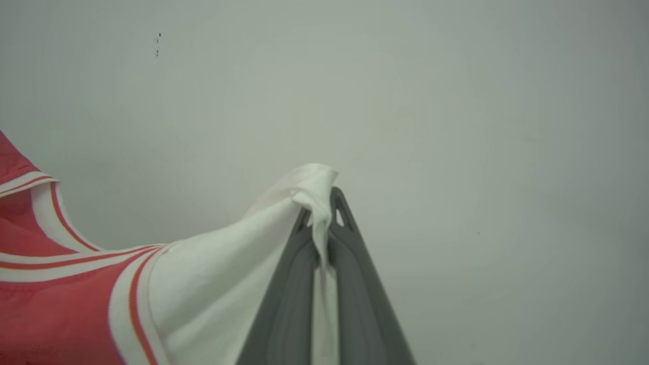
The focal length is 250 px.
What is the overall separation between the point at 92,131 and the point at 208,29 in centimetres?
27.3

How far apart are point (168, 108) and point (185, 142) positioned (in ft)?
0.189

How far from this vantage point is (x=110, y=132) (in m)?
0.414

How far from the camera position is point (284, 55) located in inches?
16.19

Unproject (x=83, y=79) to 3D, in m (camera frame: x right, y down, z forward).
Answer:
(-0.411, -0.170, 0.399)

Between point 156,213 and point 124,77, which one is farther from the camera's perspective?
point 156,213

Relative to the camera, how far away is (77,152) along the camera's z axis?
432 mm

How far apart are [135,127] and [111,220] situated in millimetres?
204

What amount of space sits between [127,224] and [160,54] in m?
0.328

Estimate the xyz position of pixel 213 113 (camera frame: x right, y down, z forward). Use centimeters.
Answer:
(-18.1, -10.7, 39.9)

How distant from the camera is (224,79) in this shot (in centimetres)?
39.8

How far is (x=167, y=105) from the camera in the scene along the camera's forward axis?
0.389 metres

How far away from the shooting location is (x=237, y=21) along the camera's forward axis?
1.375 feet

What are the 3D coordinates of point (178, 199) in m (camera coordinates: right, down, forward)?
(-0.279, 0.039, 0.465)

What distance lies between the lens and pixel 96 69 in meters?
0.392

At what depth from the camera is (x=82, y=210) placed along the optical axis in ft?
1.510

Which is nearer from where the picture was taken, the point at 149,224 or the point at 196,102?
the point at 196,102

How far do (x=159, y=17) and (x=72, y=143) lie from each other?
279 mm

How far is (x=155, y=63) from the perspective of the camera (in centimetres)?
38.0

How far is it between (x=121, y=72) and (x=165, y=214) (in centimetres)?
25.5

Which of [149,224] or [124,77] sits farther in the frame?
[149,224]
